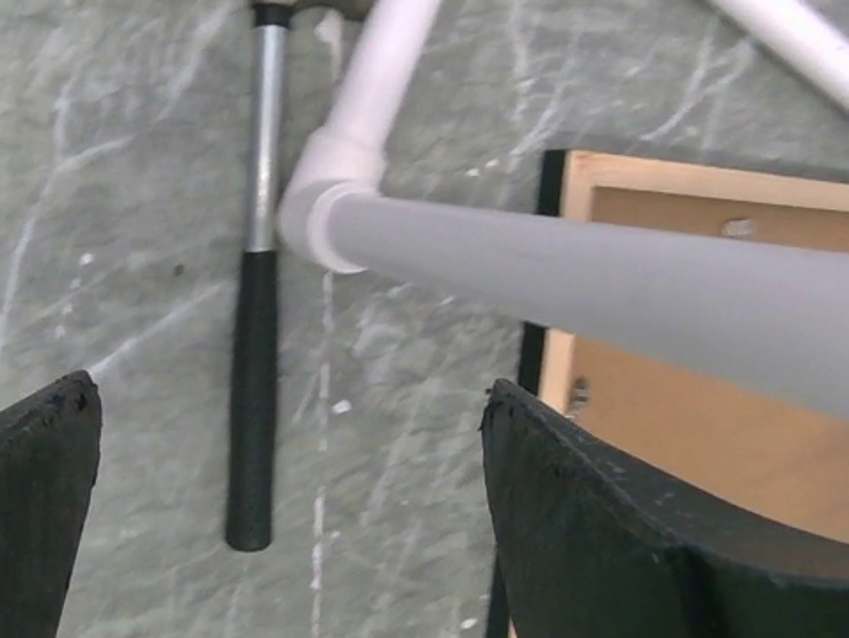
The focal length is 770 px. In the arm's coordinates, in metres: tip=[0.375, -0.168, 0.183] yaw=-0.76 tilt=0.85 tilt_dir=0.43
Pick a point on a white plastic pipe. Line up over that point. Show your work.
White plastic pipe: pixel (780, 326)
Going straight down, the gripper lands at: (141, 298)
Gap right in the image ≈ 0.070 m
Gap up in the image ≈ 0.017 m, after correcting for the viewing angle (in raw pixels, the point is below the landing spot)
Image right, in the arm's axes = (cos(yaw), sin(yaw)) = (cos(-0.76), sin(-0.76)) = (0.725, -0.689)
Image up, in the arm's axes = (-sin(yaw), cos(yaw)) = (0.689, 0.725)
Move = gap right × image right + gap up × image up = 0.070 × (0.725, -0.689) + 0.017 × (0.689, 0.725) = (0.062, -0.036) m
Goal = tip + move = (0.375, -0.168) + (0.062, -0.036) = (0.437, -0.204) m
Distance to move = √(0.062² + (-0.036)²) = 0.072 m
Already lined up (within 0.02 m)? 0.072 ≥ 0.02, so no
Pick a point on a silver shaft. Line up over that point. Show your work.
Silver shaft: pixel (269, 100)
Going straight down, the gripper lands at: (141, 298)
Gap right in the image ≈ 0.047 m
Gap up in the image ≈ 0.078 m
Image right, in the arm's axes = (cos(yaw), sin(yaw)) = (cos(-0.76), sin(-0.76)) = (0.725, -0.689)
Image up, in the arm's axes = (-sin(yaw), cos(yaw)) = (0.689, 0.725)
Move = gap right × image right + gap up × image up = 0.047 × (0.725, -0.689) + 0.078 × (0.689, 0.725) = (0.088, 0.024) m
Goal = tip + move = (0.375, -0.168) + (0.088, 0.024) = (0.463, -0.144) m
Distance to move = √(0.088² + 0.024²) = 0.091 m
Already lined up (within 0.02 m)? 0.091 ≥ 0.02, so no
